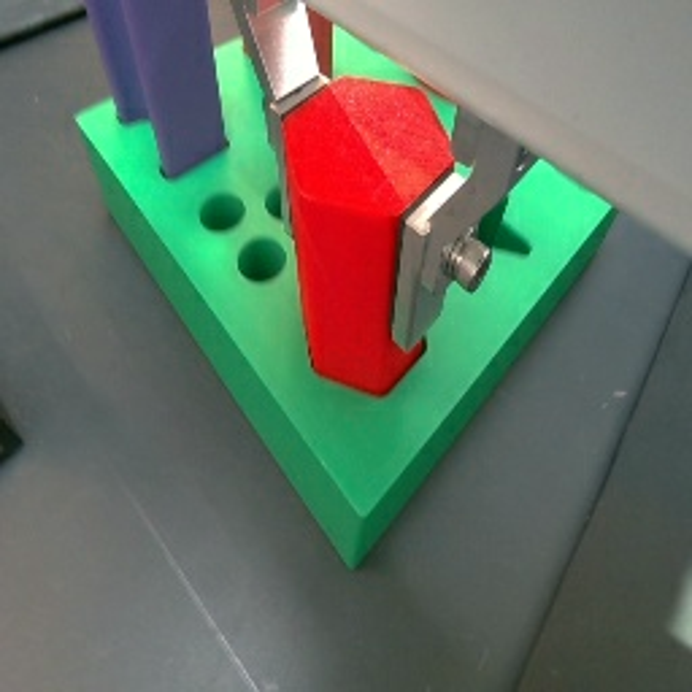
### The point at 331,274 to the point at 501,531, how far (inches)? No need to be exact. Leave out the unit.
5

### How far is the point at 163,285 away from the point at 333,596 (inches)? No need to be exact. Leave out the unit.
6

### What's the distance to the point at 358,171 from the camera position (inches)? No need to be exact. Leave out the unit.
5

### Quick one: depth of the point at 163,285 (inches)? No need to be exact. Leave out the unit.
9

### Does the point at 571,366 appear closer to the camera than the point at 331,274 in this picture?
No.

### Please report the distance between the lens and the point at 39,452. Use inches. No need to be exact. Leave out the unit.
8

